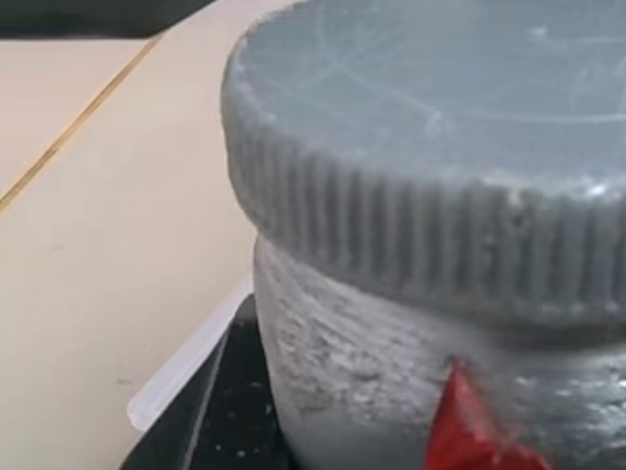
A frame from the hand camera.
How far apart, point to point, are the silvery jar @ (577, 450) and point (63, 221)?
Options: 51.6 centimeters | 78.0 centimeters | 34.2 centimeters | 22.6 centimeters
34.2 centimeters
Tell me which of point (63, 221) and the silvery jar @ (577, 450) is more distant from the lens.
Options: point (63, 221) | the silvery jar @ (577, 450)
point (63, 221)
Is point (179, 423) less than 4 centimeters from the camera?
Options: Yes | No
No
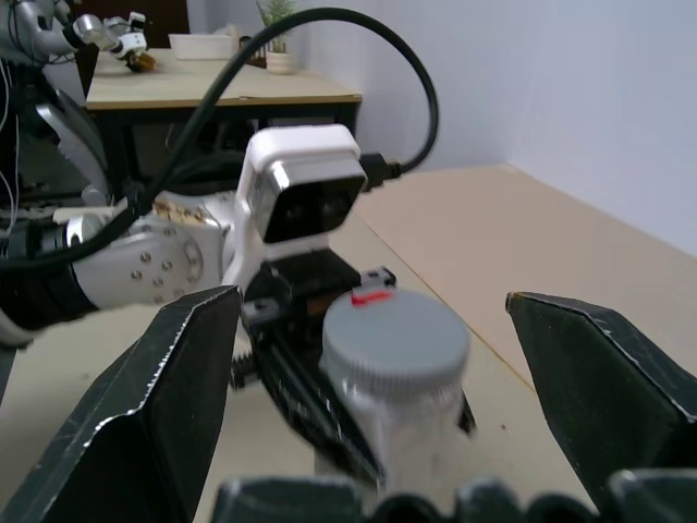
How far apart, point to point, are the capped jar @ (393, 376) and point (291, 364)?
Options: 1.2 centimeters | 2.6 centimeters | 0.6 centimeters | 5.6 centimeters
5.6 centimeters
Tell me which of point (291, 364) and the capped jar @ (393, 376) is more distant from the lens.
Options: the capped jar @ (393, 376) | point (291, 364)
point (291, 364)
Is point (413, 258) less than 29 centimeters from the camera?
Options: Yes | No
No
